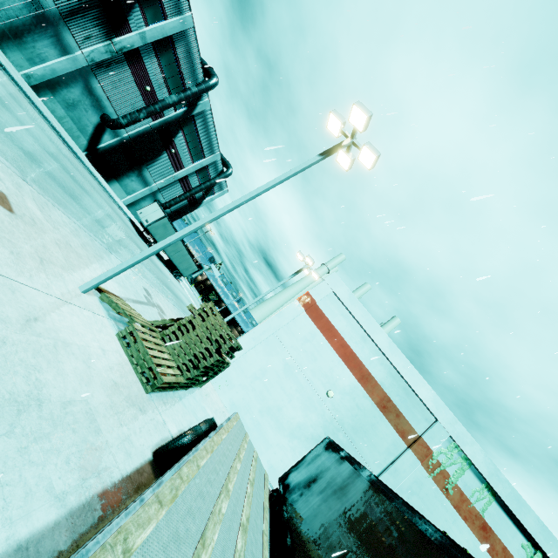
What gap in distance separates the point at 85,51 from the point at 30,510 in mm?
31584

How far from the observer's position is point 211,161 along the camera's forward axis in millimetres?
40281

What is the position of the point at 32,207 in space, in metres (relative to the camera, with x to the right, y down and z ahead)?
(-7.02, -2.02, 7.95)

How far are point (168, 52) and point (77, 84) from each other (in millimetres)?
8724

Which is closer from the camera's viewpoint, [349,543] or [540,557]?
[349,543]

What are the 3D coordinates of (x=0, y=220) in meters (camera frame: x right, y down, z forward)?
(-5.93, -1.25, 5.94)

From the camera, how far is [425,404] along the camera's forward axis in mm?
17109

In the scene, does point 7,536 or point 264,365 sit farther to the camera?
point 264,365

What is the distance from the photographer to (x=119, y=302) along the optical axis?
877 centimetres

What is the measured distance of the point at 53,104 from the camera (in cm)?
2430

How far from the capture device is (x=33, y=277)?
5.77 m

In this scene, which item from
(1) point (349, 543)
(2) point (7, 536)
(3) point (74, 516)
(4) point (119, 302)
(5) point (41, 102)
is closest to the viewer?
(2) point (7, 536)

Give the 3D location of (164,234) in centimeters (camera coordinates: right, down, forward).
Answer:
(-1442, -565, 3509)

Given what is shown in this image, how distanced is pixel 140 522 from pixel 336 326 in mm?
17501

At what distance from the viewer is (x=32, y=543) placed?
2801mm

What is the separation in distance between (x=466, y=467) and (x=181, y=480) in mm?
19718

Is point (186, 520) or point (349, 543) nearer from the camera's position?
point (186, 520)

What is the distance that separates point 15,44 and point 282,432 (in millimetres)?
32691

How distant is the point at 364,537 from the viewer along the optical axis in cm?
562

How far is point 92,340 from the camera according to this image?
6.52 metres

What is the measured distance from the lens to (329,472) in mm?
9445

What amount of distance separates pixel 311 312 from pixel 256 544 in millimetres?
15052

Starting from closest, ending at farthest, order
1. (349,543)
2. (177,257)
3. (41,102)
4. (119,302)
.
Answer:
1. (349,543)
2. (119,302)
3. (41,102)
4. (177,257)
